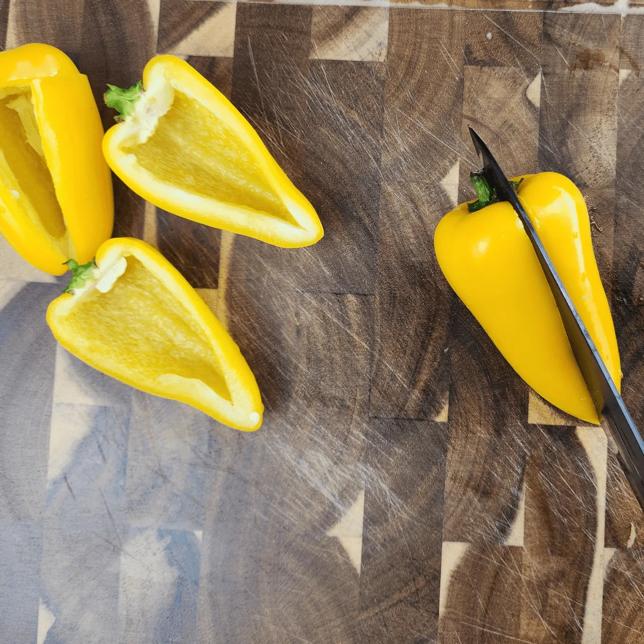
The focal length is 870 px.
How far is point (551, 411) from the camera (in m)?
0.378
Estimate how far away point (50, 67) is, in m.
0.357
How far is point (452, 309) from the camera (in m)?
0.380
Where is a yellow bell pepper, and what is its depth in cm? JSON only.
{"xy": [523, 286], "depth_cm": 35.1}
